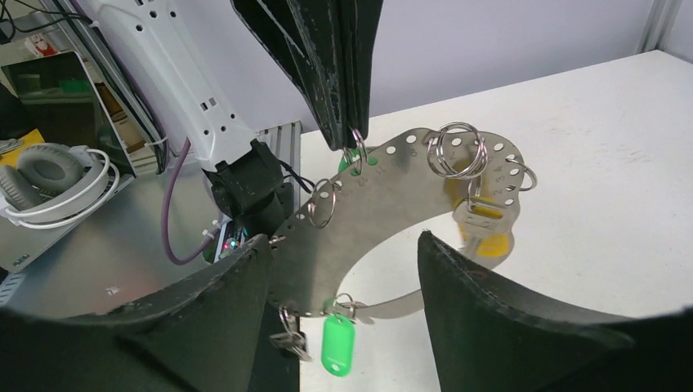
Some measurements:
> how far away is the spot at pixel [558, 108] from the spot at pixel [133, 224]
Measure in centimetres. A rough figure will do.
75
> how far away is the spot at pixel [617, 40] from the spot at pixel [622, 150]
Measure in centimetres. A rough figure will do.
35
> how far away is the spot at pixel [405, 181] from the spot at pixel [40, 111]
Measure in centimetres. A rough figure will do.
85
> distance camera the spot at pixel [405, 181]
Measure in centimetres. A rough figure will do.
15
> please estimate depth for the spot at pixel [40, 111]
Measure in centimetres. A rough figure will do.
69
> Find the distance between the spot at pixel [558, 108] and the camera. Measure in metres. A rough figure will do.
0.58
